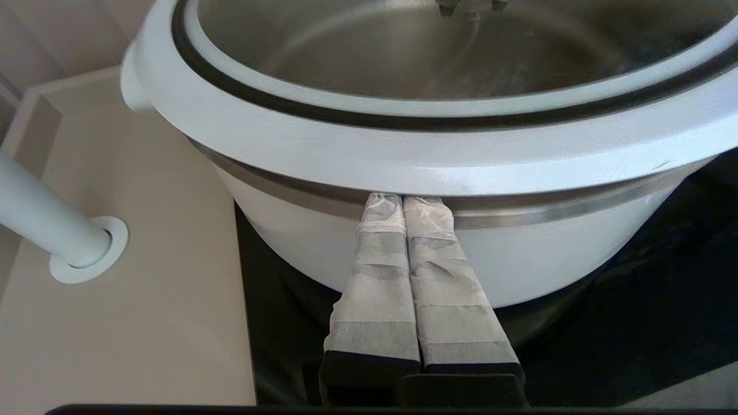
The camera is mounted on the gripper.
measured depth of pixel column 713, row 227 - 256 millimeters
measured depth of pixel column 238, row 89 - 145 millimeters
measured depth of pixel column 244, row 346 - 233 millimeters
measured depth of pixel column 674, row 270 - 239 millimeters
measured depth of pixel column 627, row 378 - 206 millimeters
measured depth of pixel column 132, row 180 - 330 millimeters
